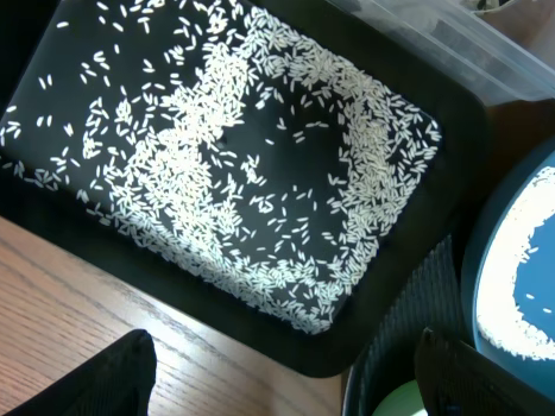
Going by the picture, should the shallow black tray located at (5, 25) be shifted right or left to make it more off-centre? -> left
Which vertical line of a 3x3 composition grid lies farther from the shallow black tray located at (5, 25): right or left? -> right
